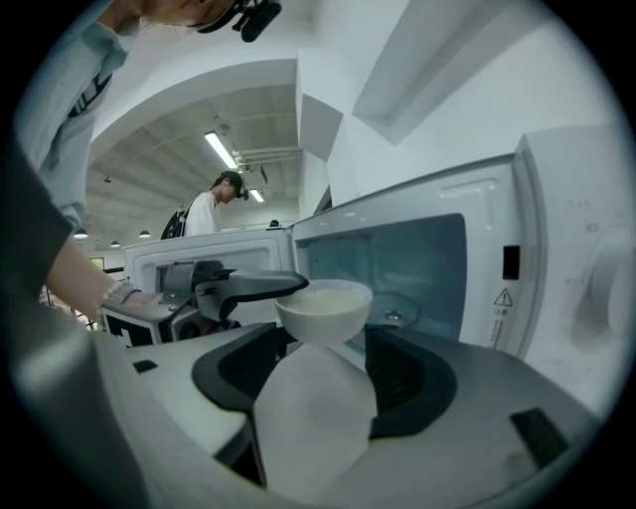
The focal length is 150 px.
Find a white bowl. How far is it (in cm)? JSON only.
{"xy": [325, 313], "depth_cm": 10.4}
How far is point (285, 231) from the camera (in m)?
0.302
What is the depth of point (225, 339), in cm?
6.0
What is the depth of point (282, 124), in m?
1.942
